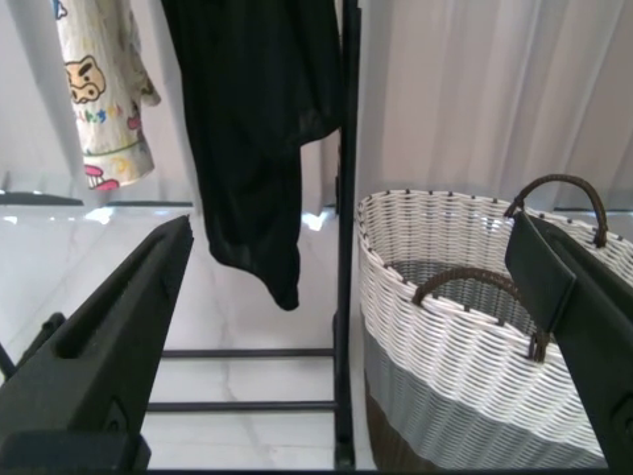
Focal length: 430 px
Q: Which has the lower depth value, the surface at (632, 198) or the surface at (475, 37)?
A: Between the surface at (475, 37) and the surface at (632, 198), the nearer to the camera turns out to be the surface at (475, 37).
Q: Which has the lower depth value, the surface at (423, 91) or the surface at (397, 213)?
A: Between the surface at (397, 213) and the surface at (423, 91), the nearer to the camera turns out to be the surface at (397, 213).
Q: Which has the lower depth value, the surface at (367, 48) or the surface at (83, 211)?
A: Between the surface at (83, 211) and the surface at (367, 48), the nearer to the camera turns out to be the surface at (367, 48).
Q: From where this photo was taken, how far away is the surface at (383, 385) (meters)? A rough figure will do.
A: From the lens, the surface at (383, 385) is about 0.7 m away.
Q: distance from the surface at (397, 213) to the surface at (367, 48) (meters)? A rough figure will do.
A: The straight-line distance between the surface at (397, 213) and the surface at (367, 48) is 0.7 m.
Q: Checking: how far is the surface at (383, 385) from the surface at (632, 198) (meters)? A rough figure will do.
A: The distance of the surface at (383, 385) from the surface at (632, 198) is about 1.4 m.
